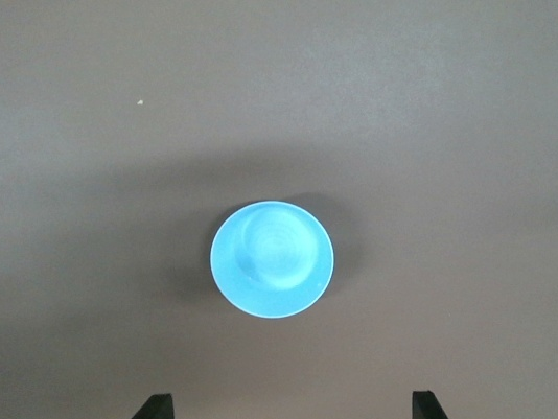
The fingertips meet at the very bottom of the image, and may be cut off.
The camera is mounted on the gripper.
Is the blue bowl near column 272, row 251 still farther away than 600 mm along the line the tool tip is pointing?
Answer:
No
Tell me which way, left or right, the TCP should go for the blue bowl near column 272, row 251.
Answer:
Confirmed: left.
